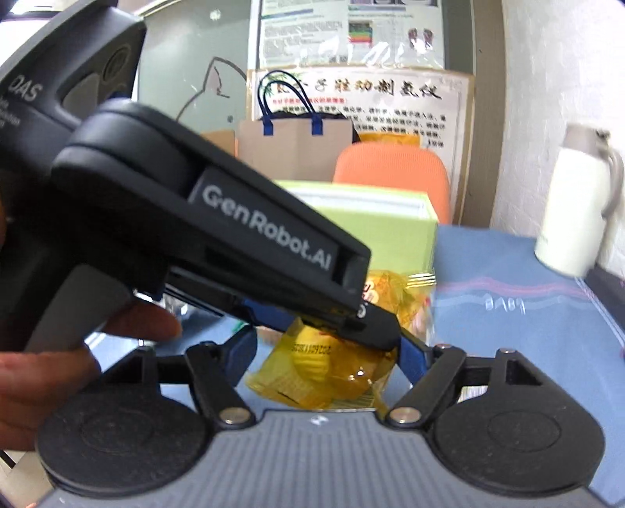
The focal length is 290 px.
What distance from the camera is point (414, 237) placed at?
0.312 meters

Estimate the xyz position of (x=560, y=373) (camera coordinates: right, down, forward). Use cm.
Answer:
(23.0, 10.9, 19.4)

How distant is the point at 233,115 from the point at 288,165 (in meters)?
0.555

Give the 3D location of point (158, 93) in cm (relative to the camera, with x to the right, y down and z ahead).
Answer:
(-94.8, -96.4, 127.6)

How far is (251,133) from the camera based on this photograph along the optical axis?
97.7 cm

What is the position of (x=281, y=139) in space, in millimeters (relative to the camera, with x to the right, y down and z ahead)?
(-145, -432, 964)

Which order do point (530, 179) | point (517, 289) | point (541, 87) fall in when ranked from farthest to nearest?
point (530, 179) > point (541, 87) > point (517, 289)

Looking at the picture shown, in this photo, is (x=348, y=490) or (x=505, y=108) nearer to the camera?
(x=348, y=490)

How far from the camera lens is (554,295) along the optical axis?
31.8 cm

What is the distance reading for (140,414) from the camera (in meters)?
0.048

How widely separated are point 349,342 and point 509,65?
123.4cm

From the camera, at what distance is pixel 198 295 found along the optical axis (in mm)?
132

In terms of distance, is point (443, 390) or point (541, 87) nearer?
point (443, 390)

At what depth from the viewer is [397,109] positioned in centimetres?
102.9

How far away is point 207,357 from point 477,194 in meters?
1.256

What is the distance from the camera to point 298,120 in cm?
93.6

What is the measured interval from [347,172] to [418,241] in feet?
1.954

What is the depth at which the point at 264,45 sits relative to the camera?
3.379ft

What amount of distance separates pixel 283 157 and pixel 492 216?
884 millimetres

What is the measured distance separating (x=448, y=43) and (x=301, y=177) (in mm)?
829

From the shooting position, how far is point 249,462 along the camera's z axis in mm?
42

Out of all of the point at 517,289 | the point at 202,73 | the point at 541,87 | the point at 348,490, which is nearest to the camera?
the point at 348,490

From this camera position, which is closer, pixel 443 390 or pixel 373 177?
pixel 443 390
